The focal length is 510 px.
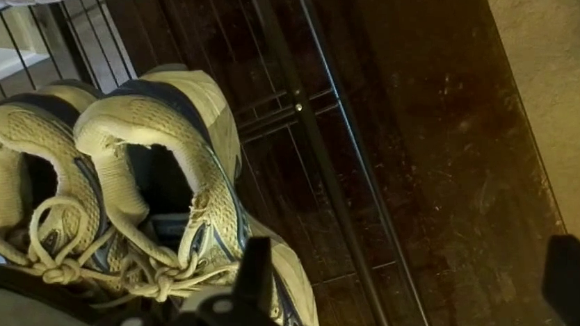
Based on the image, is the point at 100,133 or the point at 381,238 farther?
the point at 381,238

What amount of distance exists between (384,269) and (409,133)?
195mm

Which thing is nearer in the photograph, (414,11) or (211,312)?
(211,312)

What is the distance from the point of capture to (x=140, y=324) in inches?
4.18

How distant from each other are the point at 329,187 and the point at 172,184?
11.8cm

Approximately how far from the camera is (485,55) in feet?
2.09

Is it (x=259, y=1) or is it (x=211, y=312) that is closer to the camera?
(x=211, y=312)

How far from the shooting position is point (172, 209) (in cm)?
37.2

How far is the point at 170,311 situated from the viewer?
340mm

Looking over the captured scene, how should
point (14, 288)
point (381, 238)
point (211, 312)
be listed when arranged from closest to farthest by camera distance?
1. point (211, 312)
2. point (14, 288)
3. point (381, 238)

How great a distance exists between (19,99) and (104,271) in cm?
13.5

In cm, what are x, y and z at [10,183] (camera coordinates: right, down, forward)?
(-20.2, 1.5, 37.9)

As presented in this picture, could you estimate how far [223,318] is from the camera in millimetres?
110

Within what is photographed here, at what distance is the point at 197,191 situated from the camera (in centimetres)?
31.9

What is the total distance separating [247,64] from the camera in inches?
28.65

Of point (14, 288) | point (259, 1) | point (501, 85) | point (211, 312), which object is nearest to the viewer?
point (211, 312)

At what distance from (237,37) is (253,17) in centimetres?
3.6

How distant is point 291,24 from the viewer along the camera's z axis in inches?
27.61

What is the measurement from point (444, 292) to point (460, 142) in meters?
0.21

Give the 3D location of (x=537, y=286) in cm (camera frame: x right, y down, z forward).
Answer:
(33.3, 16.5, 66.3)

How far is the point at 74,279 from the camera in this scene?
362 millimetres

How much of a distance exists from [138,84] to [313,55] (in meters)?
0.39

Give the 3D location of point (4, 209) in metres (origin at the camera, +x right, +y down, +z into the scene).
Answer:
(-0.205, 0.034, 0.377)
